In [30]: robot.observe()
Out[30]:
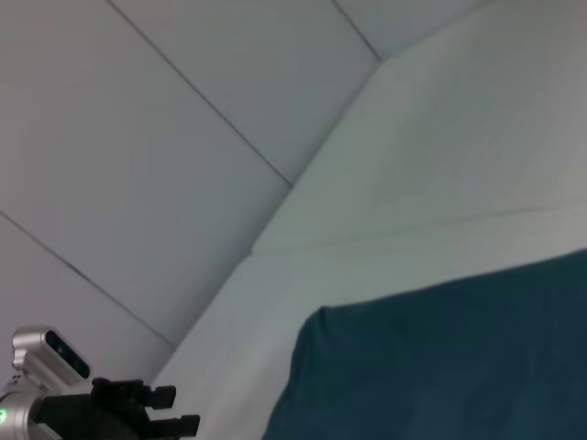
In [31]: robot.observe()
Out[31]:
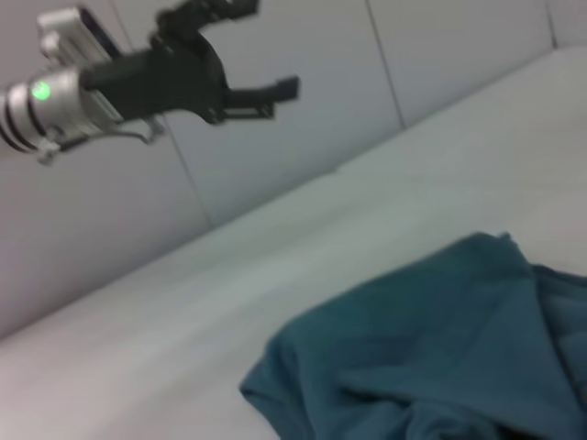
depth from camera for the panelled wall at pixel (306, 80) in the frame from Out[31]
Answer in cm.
98.0cm.
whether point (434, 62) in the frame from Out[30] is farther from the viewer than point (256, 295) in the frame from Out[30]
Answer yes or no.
Yes.
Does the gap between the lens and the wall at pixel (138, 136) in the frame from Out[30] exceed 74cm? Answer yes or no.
Yes.
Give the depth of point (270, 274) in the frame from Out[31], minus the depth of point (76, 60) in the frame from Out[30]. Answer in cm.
-35.9cm.
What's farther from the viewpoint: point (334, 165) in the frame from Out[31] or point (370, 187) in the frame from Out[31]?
Point (334, 165) in the frame from Out[31].
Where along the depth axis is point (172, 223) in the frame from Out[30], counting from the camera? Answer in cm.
106.5cm.
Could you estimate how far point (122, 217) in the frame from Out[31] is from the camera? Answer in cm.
87.4cm.
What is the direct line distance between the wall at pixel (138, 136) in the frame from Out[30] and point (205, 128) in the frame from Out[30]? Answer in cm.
13.5cm.
